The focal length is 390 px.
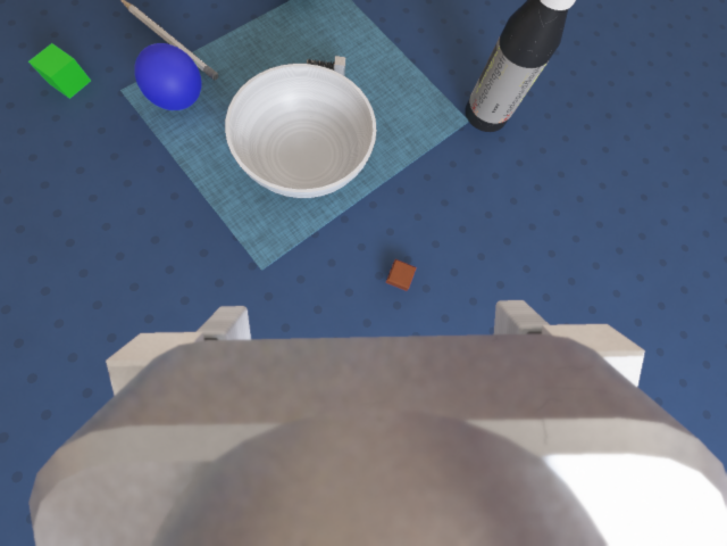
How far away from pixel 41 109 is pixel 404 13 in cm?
39.9

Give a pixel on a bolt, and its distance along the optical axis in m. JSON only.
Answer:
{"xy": [335, 66], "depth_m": 0.400}

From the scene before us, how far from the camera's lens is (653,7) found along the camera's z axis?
19.34 inches

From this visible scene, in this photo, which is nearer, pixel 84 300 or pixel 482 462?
pixel 482 462

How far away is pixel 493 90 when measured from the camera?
36.4 centimetres

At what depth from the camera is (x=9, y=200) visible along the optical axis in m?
0.353

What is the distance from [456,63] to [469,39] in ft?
0.132

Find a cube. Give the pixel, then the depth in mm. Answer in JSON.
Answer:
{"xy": [60, 71], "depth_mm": 364}

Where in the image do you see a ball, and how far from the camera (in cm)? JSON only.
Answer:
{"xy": [167, 76], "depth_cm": 34.3}

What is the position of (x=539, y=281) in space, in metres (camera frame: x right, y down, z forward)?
(0.170, 0.008, 0.376)

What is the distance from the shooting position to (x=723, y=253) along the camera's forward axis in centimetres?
40.2

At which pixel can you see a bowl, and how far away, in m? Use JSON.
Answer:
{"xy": [300, 130], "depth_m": 0.391}

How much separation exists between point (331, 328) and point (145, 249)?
183mm

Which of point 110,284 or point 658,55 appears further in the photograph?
point 658,55

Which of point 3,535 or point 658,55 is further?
point 658,55

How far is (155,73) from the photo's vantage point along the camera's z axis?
34.0cm

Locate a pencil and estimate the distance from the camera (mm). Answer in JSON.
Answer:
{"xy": [170, 40], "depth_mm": 403}

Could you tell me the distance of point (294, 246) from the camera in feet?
1.191

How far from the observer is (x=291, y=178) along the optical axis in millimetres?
376

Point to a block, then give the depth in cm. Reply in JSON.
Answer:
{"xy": [401, 274], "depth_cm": 35.3}

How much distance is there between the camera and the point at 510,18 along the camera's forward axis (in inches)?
12.61

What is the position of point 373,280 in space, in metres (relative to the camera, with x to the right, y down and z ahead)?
(0.009, 0.007, 0.362)

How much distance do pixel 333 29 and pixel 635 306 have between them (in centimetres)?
43.2
